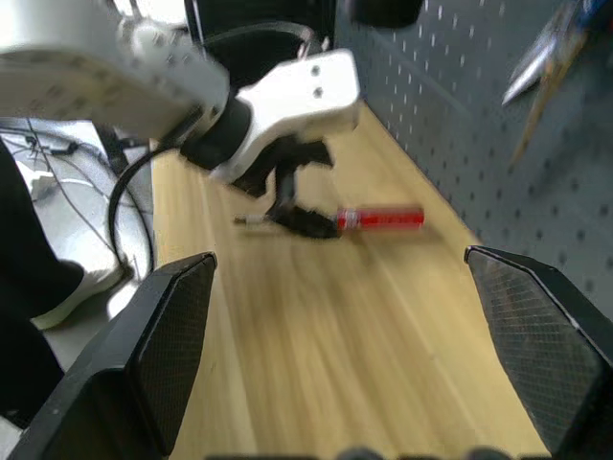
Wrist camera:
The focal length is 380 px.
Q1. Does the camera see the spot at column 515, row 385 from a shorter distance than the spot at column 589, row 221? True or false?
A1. True

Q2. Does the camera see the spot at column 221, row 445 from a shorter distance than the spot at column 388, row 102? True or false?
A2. True

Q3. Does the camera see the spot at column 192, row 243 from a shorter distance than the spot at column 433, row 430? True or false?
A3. False

